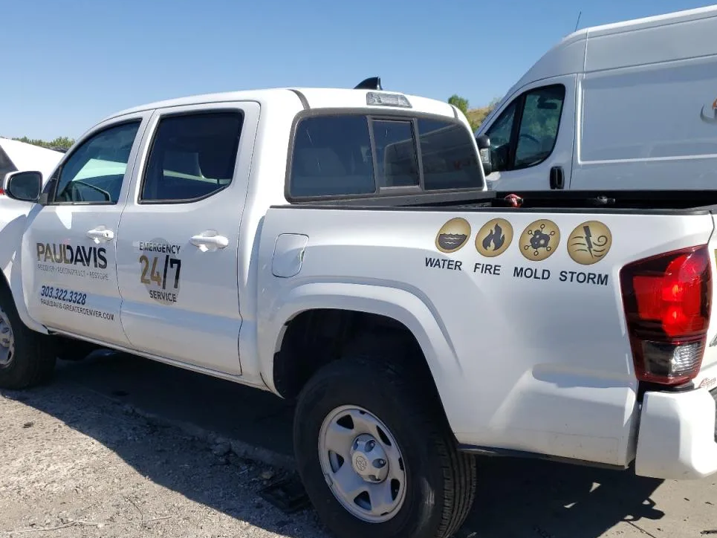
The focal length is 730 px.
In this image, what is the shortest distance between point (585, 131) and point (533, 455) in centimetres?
508

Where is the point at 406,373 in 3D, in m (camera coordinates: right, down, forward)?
(0.19, 0.43, 2.98)

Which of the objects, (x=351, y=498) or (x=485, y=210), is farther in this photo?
(x=351, y=498)

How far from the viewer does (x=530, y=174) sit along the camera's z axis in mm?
7313

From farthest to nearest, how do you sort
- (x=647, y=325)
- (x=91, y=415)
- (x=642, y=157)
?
(x=642, y=157)
(x=91, y=415)
(x=647, y=325)

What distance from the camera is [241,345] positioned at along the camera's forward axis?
11.7 ft

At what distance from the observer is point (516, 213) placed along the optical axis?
2587 millimetres

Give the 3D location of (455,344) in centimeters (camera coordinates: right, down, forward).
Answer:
(36, 28, 266)

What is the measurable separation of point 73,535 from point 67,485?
0.60 meters

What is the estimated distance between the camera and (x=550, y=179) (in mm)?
7174

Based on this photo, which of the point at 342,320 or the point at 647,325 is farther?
the point at 342,320

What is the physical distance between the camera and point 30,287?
509 centimetres

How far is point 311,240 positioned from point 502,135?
191 inches

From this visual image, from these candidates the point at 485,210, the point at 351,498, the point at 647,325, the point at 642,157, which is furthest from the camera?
the point at 642,157

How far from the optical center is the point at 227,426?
468 centimetres

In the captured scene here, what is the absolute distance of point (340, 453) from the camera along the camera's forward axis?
126 inches

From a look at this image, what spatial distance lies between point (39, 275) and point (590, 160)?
4908mm

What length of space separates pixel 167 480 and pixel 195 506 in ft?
1.29

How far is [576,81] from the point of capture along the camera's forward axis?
700 centimetres

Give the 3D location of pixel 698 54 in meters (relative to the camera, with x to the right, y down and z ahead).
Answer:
(2.95, -1.86, 6.33)

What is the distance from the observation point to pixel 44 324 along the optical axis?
5.12 m

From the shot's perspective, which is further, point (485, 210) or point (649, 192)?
point (649, 192)

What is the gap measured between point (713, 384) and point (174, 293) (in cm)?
264
